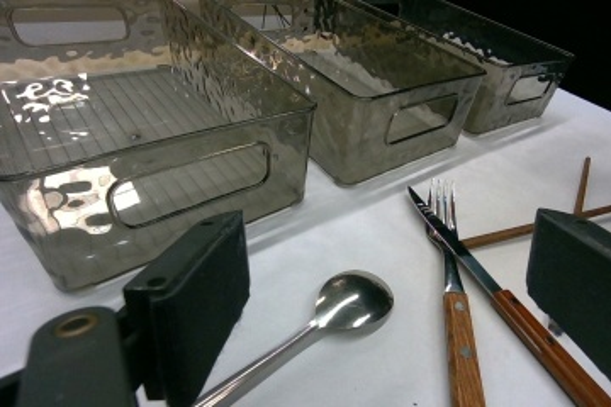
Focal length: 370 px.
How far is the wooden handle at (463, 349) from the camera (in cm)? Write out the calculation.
Actual size ≈ 1.4 cm
Endpoints: (448, 351), (475, 348)
Size in pixels = √((475 - 448)² + (351 - 348)²) = 27 px
Distance from the camera = focal length · actual size / size in pixels = 370 · 1.4 / 27 = 19.2 cm
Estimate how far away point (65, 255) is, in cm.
17.0
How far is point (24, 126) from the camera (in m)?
0.28
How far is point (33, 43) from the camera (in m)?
0.31
